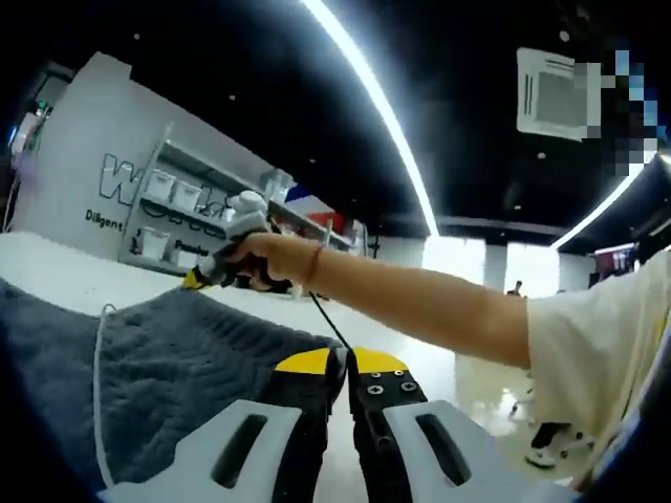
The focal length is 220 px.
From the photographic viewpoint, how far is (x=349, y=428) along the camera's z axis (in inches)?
7.21

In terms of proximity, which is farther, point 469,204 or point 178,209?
point 469,204

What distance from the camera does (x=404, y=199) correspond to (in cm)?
433.1

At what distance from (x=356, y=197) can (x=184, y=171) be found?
128.77 inches

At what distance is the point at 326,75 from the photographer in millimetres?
1700

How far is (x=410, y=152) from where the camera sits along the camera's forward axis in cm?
245.1

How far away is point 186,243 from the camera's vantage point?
2.326 meters

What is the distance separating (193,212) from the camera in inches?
71.61

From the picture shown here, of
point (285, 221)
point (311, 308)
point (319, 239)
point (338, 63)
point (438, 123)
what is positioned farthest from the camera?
point (319, 239)

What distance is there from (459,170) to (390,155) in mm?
1179

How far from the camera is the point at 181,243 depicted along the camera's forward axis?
2272 millimetres

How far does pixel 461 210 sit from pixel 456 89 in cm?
318.6

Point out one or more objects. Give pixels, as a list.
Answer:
- grey quilted towel (157,367)

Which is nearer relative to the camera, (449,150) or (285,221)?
(449,150)

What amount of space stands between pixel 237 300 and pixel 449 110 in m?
2.693

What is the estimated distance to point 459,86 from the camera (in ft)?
5.034

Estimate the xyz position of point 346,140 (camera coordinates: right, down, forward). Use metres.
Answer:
(0.101, -1.496, 2.773)

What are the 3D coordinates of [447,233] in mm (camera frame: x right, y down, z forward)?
(2863, -469, 5405)
